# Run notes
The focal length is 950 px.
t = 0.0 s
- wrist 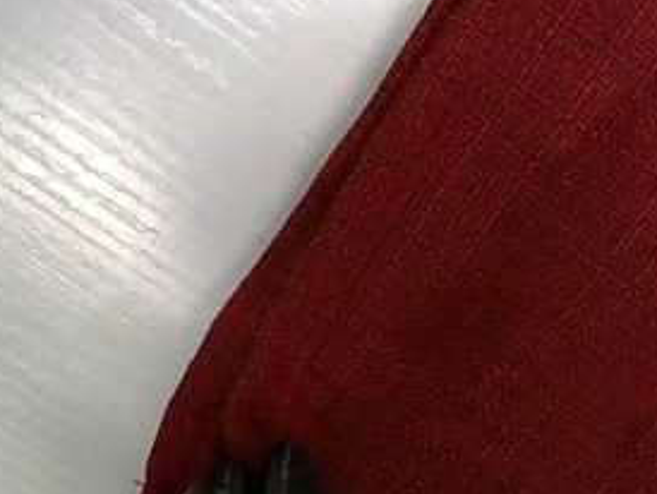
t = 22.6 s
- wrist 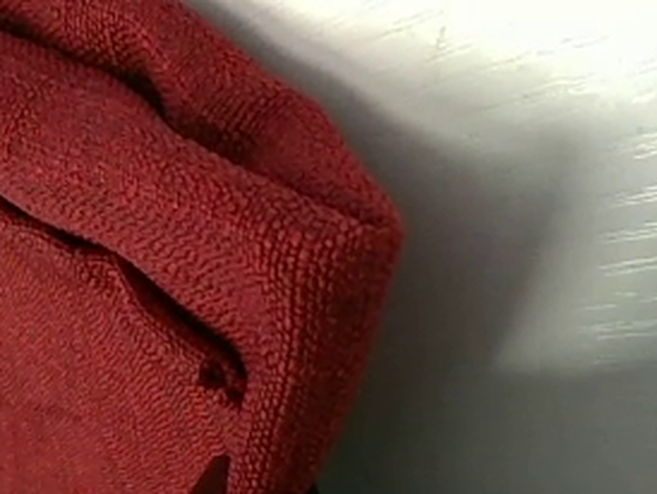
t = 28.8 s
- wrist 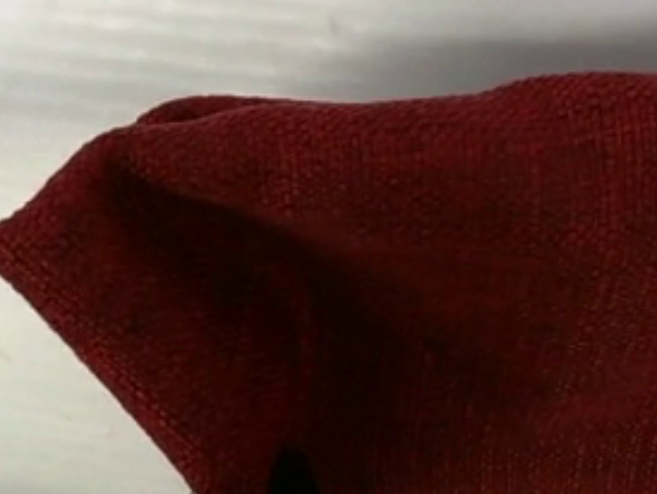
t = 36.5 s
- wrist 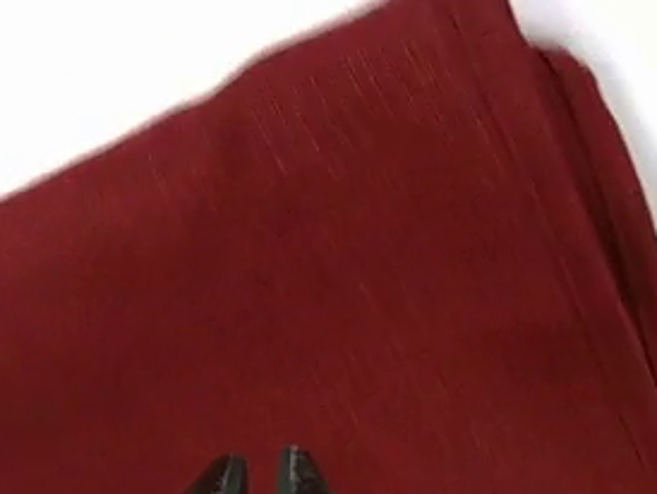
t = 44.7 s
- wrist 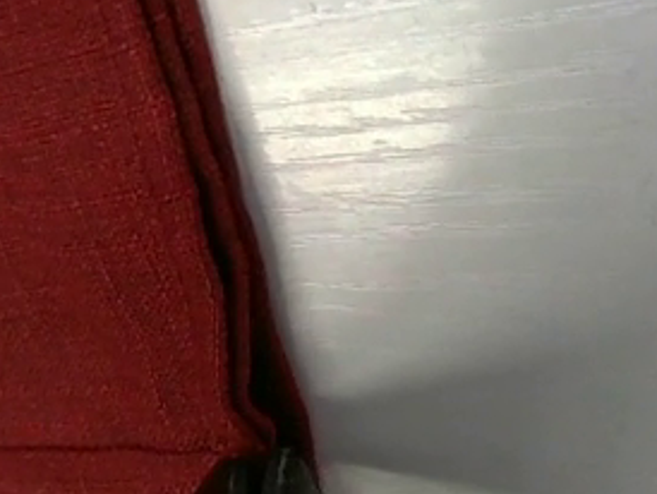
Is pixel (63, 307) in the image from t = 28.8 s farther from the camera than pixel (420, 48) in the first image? Nope
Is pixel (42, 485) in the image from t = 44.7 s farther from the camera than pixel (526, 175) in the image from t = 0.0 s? Yep
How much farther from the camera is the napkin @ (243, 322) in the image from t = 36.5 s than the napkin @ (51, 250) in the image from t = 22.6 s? 3.8 inches
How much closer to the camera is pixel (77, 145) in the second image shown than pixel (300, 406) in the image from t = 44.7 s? 1.3 inches
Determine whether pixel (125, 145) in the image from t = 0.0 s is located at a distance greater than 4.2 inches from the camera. Yep
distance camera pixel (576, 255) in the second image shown 3.6 inches
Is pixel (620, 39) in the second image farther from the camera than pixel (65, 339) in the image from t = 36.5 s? Nope
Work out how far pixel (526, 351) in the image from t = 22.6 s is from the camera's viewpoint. 4.0 inches
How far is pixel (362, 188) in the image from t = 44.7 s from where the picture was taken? 5.0 inches
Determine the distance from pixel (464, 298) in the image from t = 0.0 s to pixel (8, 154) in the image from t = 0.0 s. 2.8 inches
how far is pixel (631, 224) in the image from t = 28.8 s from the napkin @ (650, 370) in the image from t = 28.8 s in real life 1.1 inches
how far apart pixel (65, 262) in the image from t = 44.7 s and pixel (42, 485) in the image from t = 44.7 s 2.3 inches
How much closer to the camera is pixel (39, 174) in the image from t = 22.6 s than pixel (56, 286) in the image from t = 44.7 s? 1.3 inches
